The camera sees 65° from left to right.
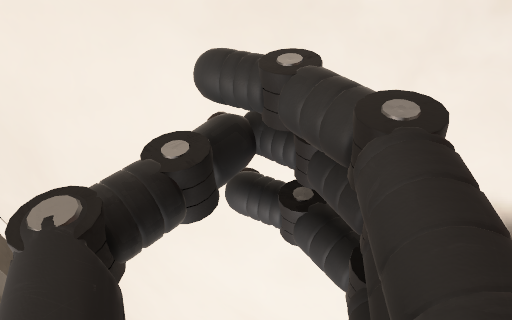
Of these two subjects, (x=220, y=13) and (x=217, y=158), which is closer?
(x=217, y=158)

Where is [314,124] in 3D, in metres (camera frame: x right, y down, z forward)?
(0.013, -0.008, 0.088)

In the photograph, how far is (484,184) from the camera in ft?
1.022

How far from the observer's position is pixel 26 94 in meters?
0.509

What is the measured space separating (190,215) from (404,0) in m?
0.221

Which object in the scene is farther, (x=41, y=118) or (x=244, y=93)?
(x=41, y=118)

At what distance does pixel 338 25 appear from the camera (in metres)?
0.288

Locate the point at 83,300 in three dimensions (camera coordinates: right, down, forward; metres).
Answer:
(-0.032, 0.026, 0.074)

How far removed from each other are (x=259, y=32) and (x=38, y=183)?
496mm

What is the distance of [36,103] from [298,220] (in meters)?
0.494

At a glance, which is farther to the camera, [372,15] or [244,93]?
[372,15]

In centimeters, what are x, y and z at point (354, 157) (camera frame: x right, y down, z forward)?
(2.0, -0.1, 8.1)

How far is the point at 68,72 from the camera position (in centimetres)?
44.8

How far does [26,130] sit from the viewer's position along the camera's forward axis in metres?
0.561

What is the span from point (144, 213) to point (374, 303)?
56mm

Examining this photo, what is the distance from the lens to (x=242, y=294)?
22.42 inches

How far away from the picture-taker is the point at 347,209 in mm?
99

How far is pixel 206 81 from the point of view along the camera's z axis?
0.109 meters

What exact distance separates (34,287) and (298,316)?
0.510 meters

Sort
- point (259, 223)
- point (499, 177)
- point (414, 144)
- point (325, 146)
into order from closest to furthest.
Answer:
point (414, 144)
point (325, 146)
point (499, 177)
point (259, 223)

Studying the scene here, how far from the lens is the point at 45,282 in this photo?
0.075 m

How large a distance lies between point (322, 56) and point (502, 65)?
119 millimetres

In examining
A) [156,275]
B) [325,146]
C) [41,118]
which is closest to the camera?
[325,146]
